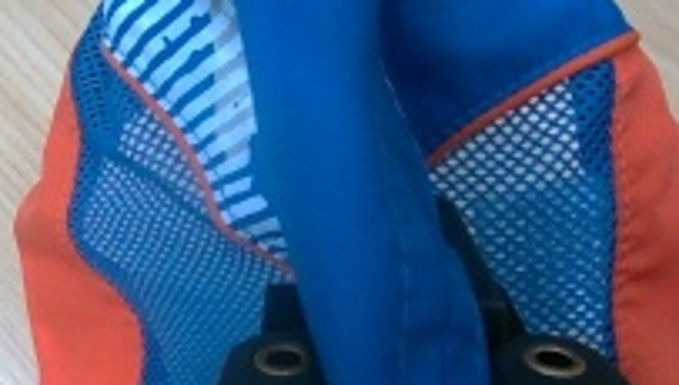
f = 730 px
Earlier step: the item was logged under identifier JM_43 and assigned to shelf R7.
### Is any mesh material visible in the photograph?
Yes, mesh material is visible in the photograph.

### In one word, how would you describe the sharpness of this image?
Blurry

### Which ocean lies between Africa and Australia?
The Indian Ocean lies between Africa and Australia.

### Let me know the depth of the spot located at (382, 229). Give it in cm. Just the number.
7.5

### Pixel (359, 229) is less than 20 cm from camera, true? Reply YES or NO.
YES

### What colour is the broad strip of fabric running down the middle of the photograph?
Blue

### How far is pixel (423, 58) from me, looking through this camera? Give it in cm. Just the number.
11.5

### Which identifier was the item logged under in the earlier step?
The item was logged under identifier JM_43.

